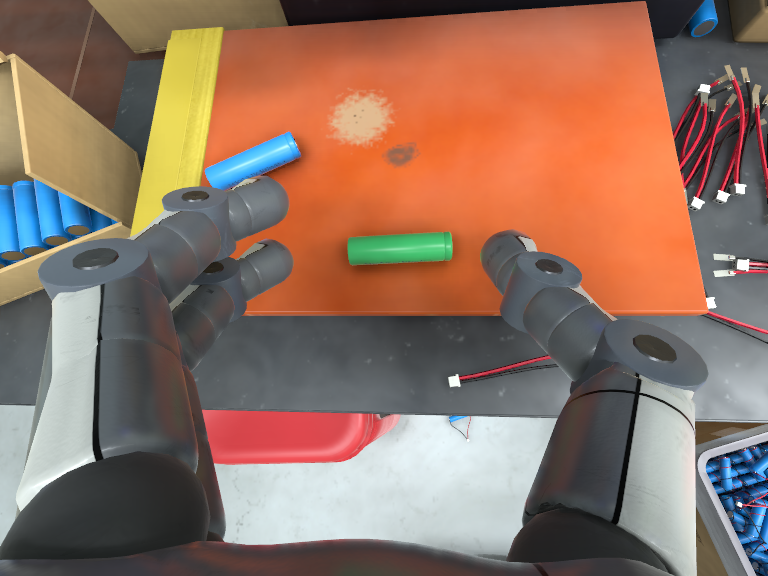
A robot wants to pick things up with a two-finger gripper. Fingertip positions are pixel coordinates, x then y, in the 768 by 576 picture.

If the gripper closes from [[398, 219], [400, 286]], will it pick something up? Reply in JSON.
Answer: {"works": true}

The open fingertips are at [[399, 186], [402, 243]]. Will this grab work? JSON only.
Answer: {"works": false, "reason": "finger_hits_object"}

